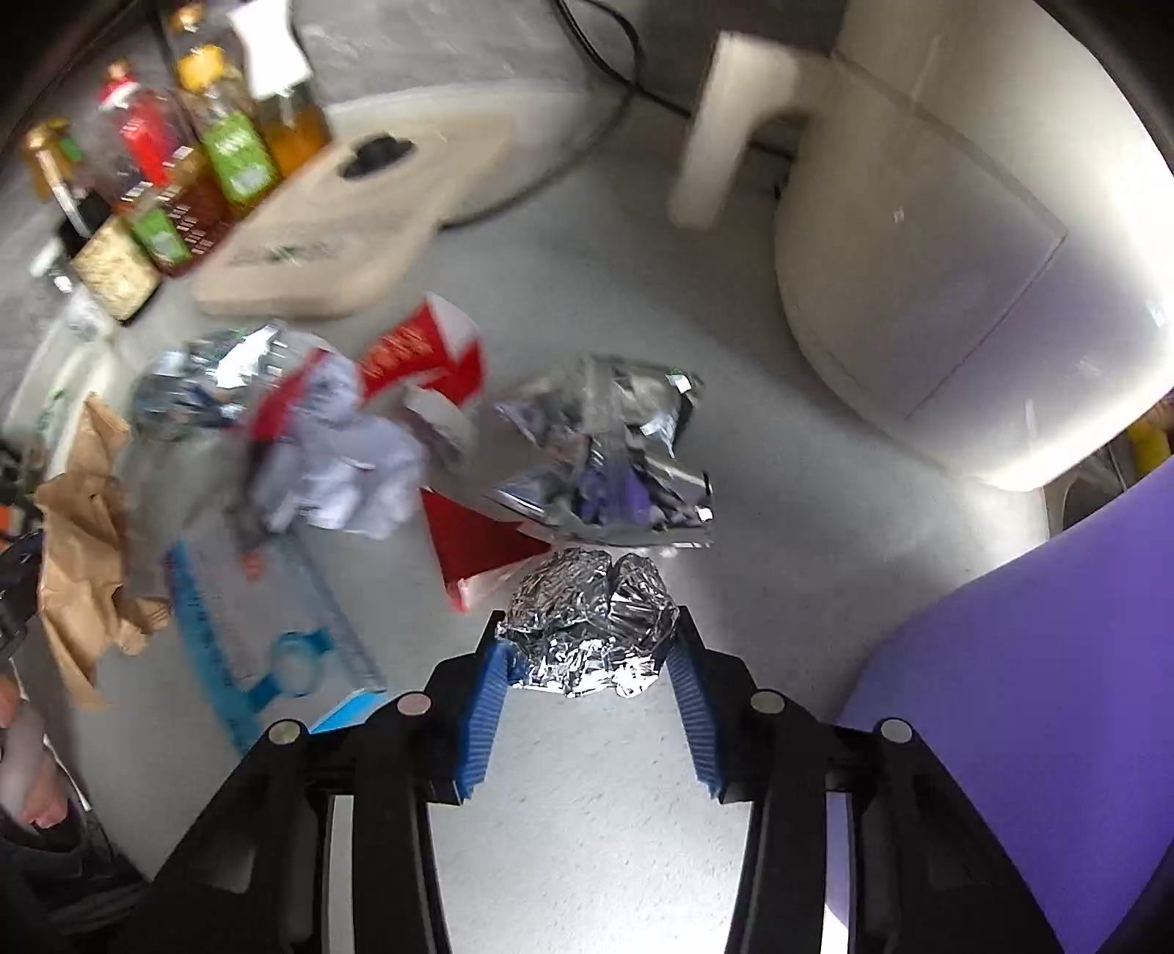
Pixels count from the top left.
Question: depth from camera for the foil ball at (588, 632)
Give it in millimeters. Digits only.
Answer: 106

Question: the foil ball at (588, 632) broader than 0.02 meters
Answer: yes

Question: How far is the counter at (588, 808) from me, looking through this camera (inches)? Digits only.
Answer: 5

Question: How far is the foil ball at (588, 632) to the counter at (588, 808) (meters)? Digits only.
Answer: 0.07

